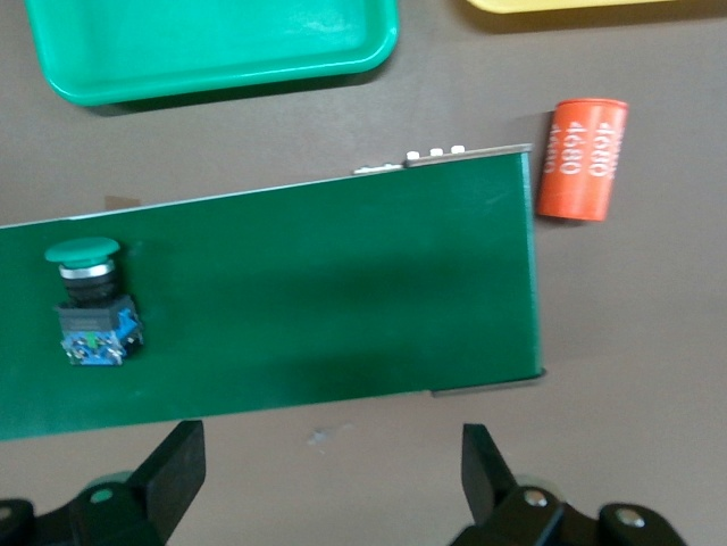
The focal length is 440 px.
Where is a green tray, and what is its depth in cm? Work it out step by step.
Position in the image: (107, 51)
Edge pixels: (38, 52), (390, 52)
Apparent size = 390 - 38 = 352 px
Real size ~ 24.6 cm
Depth = focal length * real size / apparent size = 440 * 24.6 / 352 = 30.8 cm
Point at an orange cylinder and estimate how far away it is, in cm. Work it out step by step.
Position in the image: (586, 131)
Edge pixels: (571, 217), (593, 97)
Apparent size = sqrt((593 - 571)**2 + (217 - 97)**2) = 122 px
Real size ~ 8.1 cm
Depth = focal length * real size / apparent size = 440 * 8.1 / 122 = 29.2 cm
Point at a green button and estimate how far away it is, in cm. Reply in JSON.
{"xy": [89, 250], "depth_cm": 27.1}
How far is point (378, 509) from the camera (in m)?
0.401
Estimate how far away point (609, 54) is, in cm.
32.3
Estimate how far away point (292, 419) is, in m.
0.385
